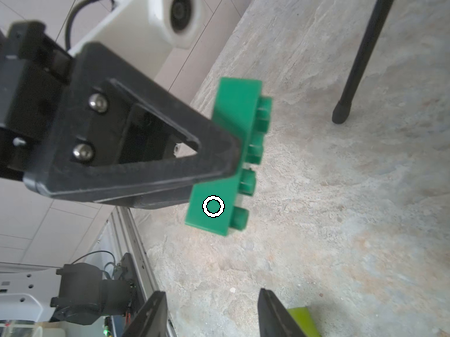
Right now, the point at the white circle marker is 4 centimeters from the gripper tips.
